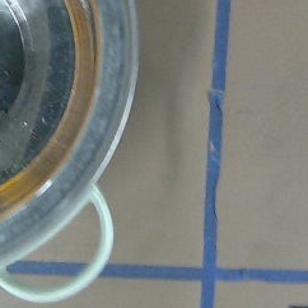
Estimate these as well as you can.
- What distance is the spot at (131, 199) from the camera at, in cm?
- about 42.4 centimetres
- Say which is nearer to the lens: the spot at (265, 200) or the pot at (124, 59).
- the pot at (124, 59)
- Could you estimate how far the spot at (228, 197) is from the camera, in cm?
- about 43.6 centimetres
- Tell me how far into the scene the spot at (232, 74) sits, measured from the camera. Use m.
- about 0.428 metres
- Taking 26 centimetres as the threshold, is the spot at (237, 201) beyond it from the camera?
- yes
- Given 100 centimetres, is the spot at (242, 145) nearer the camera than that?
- yes
